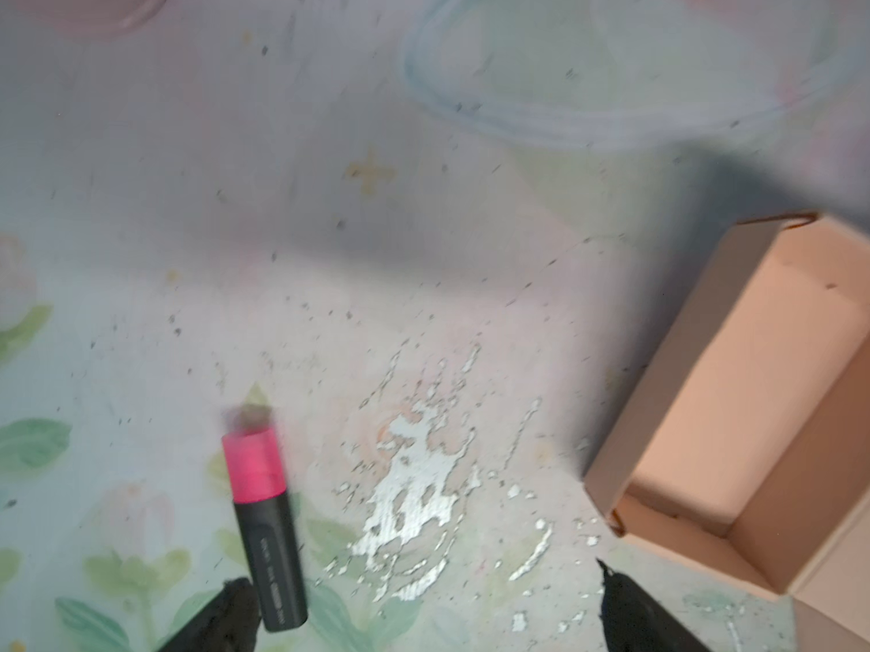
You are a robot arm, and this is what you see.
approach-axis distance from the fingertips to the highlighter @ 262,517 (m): 0.083
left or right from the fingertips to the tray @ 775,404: right
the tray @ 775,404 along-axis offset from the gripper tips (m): 0.128
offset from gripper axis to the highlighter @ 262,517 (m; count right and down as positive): -0.086, 0.070
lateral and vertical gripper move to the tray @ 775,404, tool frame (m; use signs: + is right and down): 0.201, 0.034
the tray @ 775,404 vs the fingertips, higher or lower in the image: higher
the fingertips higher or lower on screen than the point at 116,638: higher
